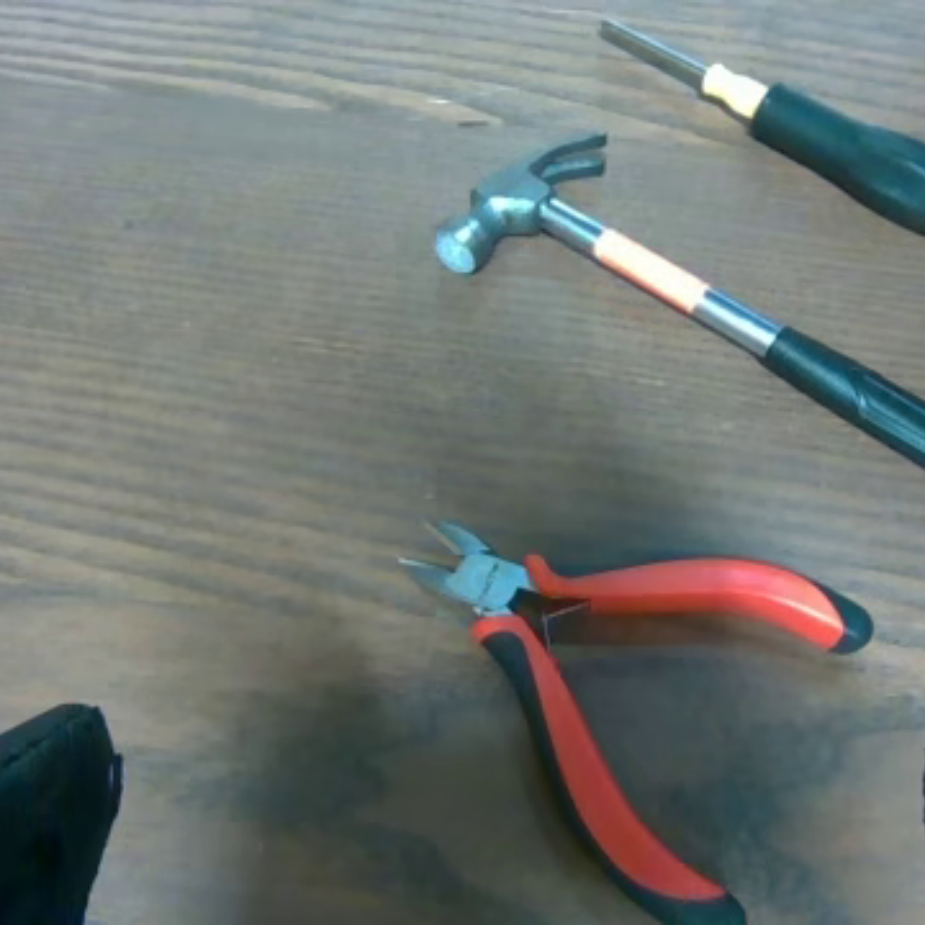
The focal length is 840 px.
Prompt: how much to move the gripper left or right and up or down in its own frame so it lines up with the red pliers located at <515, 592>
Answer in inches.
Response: It's 0.1 in left and 1.5 in down in the gripper's frame.

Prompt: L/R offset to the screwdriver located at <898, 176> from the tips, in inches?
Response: Roughly 4.5 in right.

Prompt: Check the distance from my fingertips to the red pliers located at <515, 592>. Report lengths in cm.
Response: About 9.8 cm straight-line.

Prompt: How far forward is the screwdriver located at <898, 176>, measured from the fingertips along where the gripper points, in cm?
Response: I'd say 20.0 cm.

